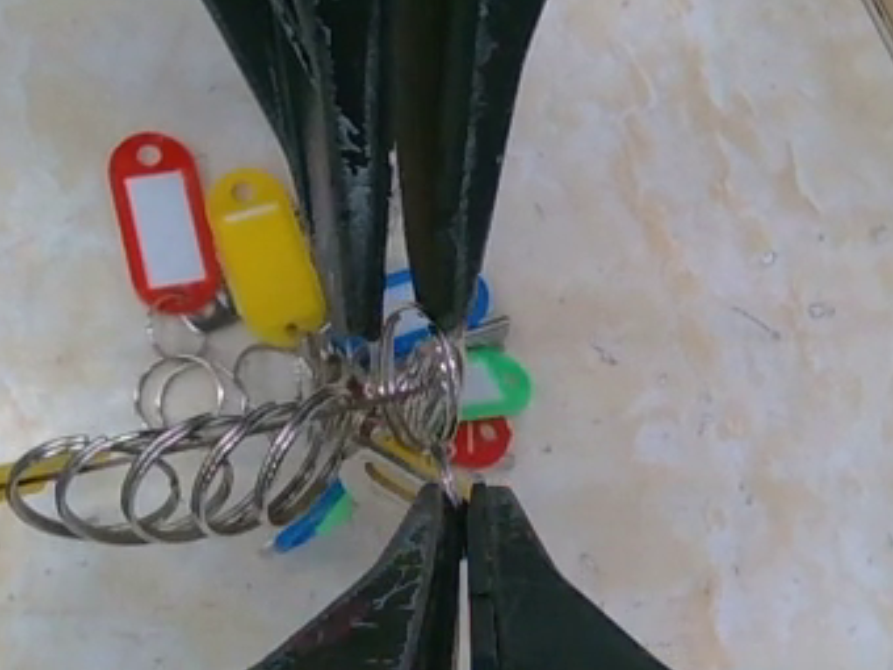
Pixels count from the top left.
[request] If you measured the red tag @ (158,206) with a tape, what would you get along its longest side?
[reply] ~4.8 centimetres
[request] What's the red tag @ (158,206)'s width?
[reply] ~2.1 centimetres
[request] Depth to the yellow-tagged key @ (274,290), please.
[reply] ~26.7 centimetres
